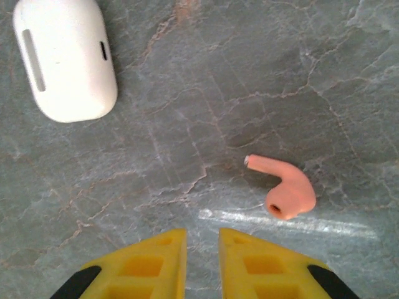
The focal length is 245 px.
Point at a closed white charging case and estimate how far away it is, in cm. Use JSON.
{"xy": [65, 59], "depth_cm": 10.7}
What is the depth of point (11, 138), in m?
0.168
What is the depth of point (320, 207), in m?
0.103
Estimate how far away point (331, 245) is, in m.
0.105
